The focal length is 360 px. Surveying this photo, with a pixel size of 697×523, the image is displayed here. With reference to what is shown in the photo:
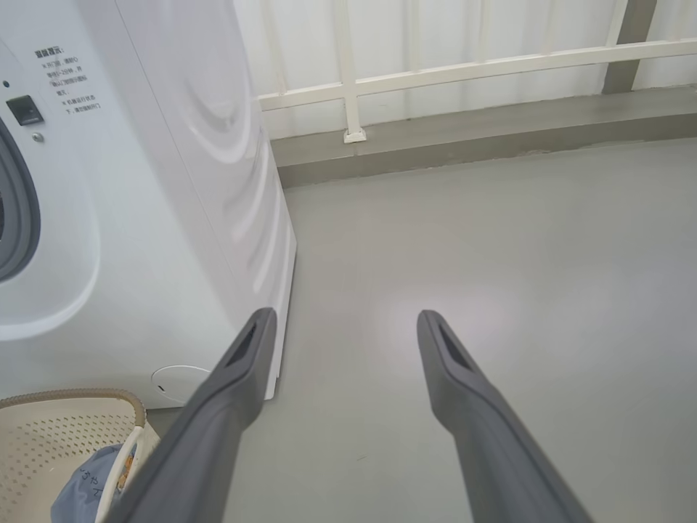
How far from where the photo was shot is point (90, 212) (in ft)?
0.997

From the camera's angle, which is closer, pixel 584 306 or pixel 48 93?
pixel 48 93

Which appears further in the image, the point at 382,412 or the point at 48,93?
the point at 382,412

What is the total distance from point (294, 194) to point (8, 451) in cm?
79.3

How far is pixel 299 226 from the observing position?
0.879 meters

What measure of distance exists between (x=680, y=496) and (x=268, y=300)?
521mm

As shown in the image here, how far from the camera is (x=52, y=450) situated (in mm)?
467

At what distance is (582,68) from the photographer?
1.061 m

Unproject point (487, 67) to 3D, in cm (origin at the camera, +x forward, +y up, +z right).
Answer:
(98.7, 53.7, 38.5)

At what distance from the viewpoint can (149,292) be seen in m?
0.355

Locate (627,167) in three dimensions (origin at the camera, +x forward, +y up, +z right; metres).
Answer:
(0.845, 0.222, 0.660)

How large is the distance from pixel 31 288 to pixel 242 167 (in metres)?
0.284

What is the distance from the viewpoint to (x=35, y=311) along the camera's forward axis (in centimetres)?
39.3

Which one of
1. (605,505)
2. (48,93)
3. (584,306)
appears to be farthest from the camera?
(584,306)

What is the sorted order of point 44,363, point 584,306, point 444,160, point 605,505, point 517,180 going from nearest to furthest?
point 605,505 < point 44,363 < point 584,306 < point 517,180 < point 444,160

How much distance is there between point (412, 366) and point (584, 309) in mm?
282

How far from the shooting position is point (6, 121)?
26.6cm

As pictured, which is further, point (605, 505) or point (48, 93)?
point (605, 505)

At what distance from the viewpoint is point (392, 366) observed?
532mm

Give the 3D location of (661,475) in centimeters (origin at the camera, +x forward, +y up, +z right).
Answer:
(37.0, -22.6, 33.1)

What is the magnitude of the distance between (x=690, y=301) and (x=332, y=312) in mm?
551

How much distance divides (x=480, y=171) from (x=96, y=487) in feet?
3.182

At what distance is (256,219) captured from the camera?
0.520m
